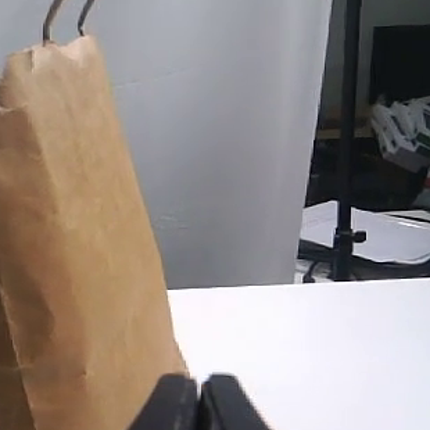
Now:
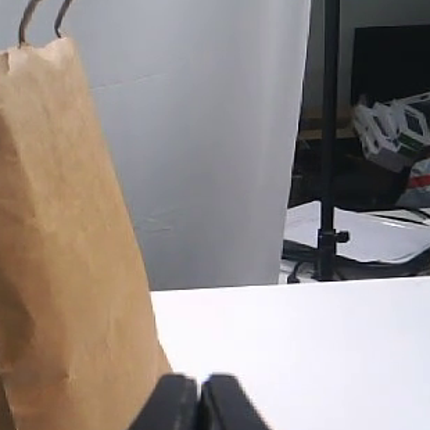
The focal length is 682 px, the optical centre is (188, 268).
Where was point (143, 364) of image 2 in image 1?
[159, 361]
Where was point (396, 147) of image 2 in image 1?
[413, 147]
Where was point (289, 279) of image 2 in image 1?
[304, 279]
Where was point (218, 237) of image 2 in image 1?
[234, 236]
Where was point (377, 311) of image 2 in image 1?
[395, 312]
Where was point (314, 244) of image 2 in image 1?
[330, 244]
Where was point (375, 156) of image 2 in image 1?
[392, 155]
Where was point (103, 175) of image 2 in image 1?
[123, 173]
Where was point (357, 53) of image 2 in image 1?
[375, 52]
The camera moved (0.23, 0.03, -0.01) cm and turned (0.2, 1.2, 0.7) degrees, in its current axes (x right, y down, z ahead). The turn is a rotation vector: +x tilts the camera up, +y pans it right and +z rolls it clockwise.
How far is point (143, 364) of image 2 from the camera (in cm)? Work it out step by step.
Same point in image 1: (159, 361)
Lens distortion: small
Without the rotation = (159, 361) rotated by (-0.2, -1.2, -0.7) degrees = (146, 364)
Parallax in x = 146 - 143 = 3 px, too small to triangulate
Depth by eye ≈ 38.8 cm
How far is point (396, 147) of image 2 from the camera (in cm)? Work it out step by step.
Same point in image 1: (413, 147)
Lens distortion: small
Without the rotation = (413, 147) rotated by (-0.2, -1.2, -0.7) degrees = (396, 148)
Parallax in y = 148 - 147 = 1 px, too small to triangulate
Depth by eye ≈ 358.8 cm
